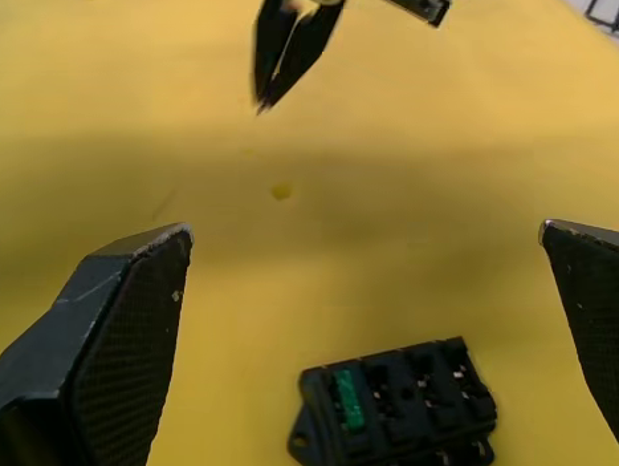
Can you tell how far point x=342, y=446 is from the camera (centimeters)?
about 17.7 cm

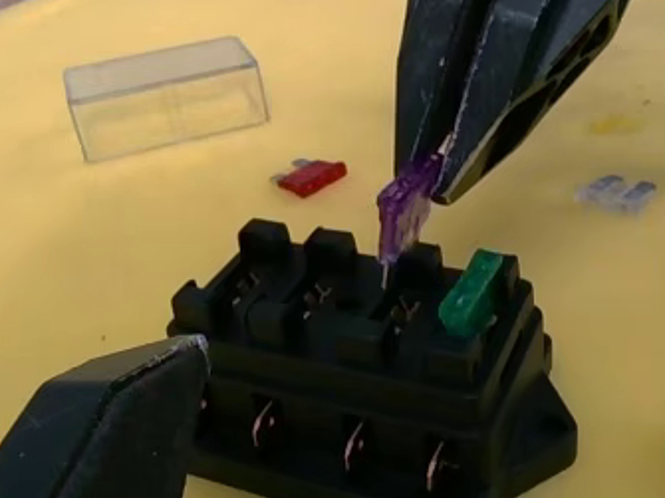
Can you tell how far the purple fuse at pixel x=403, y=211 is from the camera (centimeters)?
about 13.1 cm

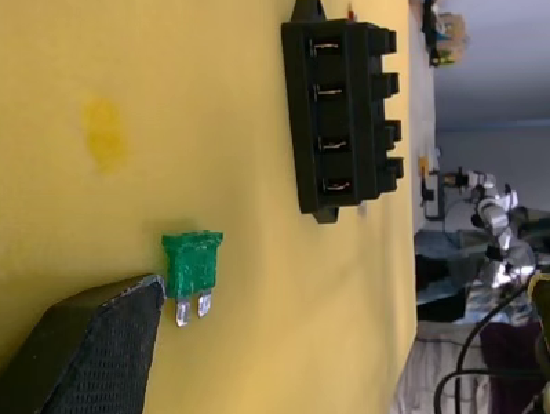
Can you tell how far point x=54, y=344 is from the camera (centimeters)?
about 6.8 cm

